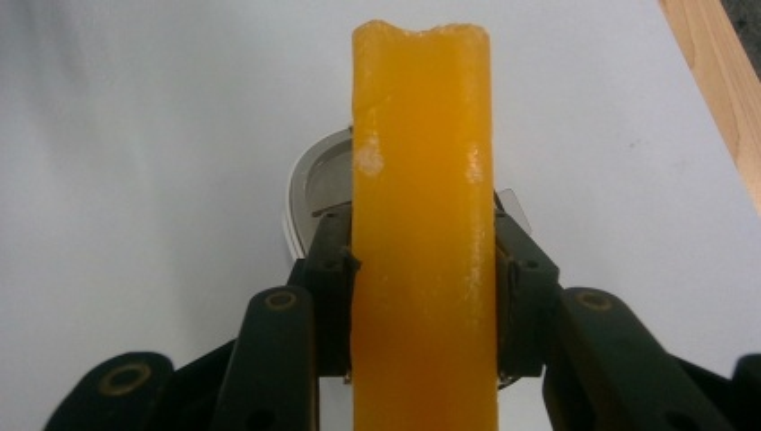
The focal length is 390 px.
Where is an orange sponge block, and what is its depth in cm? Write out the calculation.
Position in the image: (420, 223)
Edges: (352, 225), (494, 225)
Span in the image = 494 - 352 = 142 px
True span ≈ 3.1 cm
Distance from the camera = focal length · true span / span in the image = 390 · 3.1 / 142 = 8.5 cm
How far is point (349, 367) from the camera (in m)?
0.082
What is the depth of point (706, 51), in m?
0.249
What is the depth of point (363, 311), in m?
0.083
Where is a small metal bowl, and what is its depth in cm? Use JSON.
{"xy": [309, 193], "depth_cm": 16.0}
